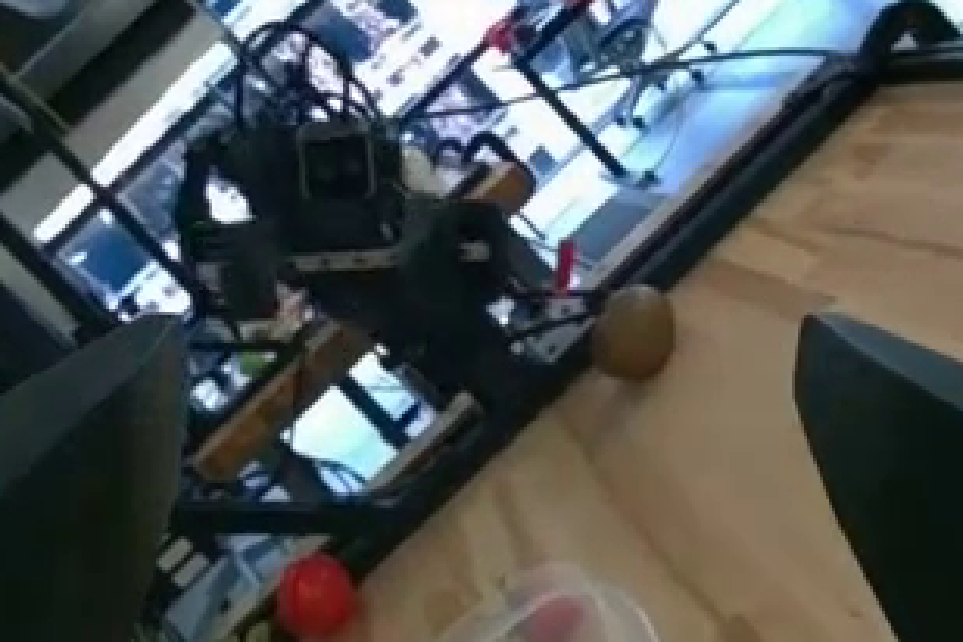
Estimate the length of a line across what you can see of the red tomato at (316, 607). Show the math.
Physical size: about 5.6 cm
Edge pixels: (316, 553), (316, 637)
Size in pixels = 637 - 553 = 84 px
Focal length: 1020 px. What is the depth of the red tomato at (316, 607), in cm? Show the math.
Distance from the camera = focal length * physical size / size in pixels = 1020 * 5.6 / 84 = 68.0 cm
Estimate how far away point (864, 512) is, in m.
0.094
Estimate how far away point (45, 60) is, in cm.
395.0
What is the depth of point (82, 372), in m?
0.089
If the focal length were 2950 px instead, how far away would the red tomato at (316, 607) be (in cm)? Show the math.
Distance from the camera = focal length * physical size / size in pixels = 2950 * 5.6 / 84 = 196.7 cm
